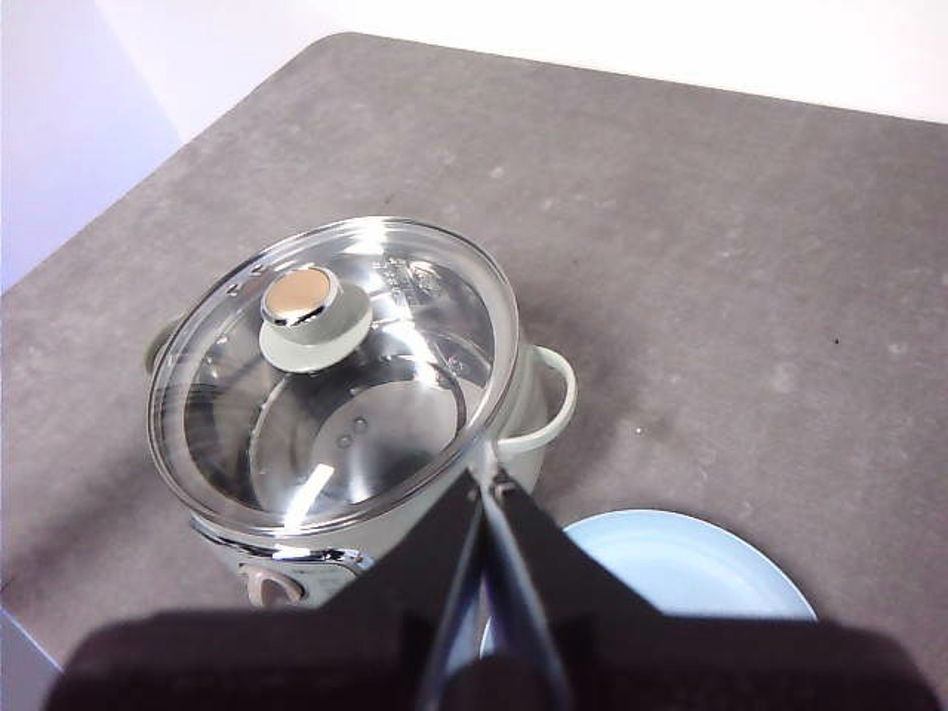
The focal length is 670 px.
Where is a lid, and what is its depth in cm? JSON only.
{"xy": [271, 451], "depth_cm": 43.7}
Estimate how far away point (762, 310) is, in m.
0.510
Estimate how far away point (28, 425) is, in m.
0.574
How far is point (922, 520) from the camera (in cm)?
40.1
